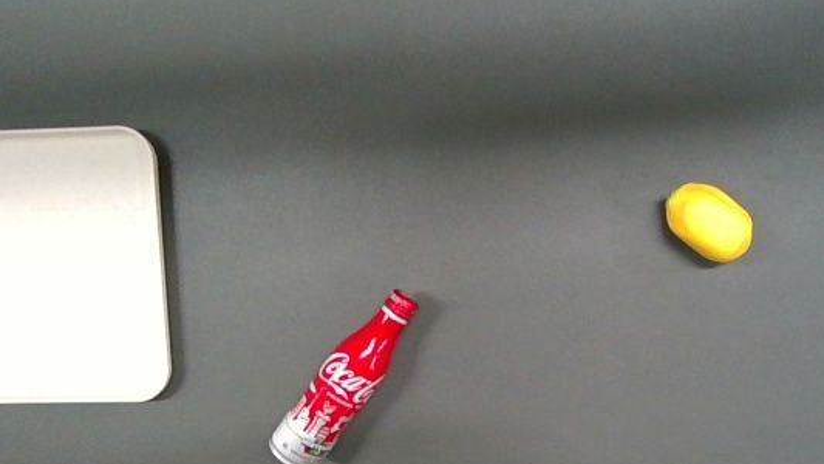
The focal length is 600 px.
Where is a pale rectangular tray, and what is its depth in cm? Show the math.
Location: (78, 268)
Edges: (86, 127), (86, 402)
Apparent size = 402 − 127 = 275 px
True size ≈ 27.8 cm
Depth = focal length × true size ÷ apparent size = 600 × 27.8 ÷ 275 = 60.7 cm
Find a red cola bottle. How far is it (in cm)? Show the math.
Location: (343, 384)
Edges: (323, 364), (370, 397)
Apparent size = √((370 − 323)² + (397 − 364)²) = 57 px
True size ≈ 5.2 cm
Depth = focal length × true size ÷ apparent size = 600 × 5.2 ÷ 57 = 54.7 cm
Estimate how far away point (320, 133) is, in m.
0.572
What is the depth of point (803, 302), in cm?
55.7
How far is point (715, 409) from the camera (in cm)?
57.0
